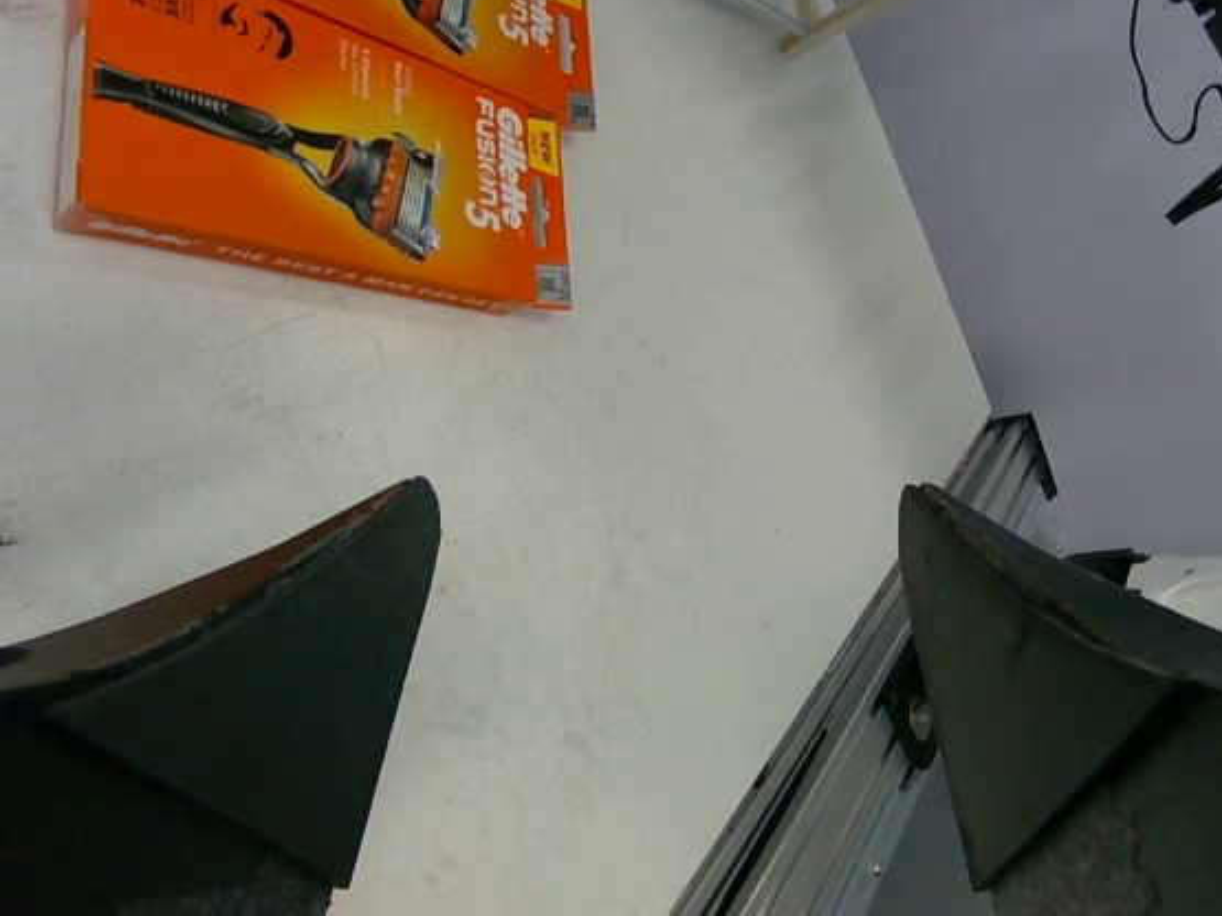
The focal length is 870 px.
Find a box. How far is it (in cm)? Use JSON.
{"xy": [243, 128], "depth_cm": 29.7}
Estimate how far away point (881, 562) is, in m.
0.612
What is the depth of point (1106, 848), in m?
0.074
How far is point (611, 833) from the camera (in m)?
0.385
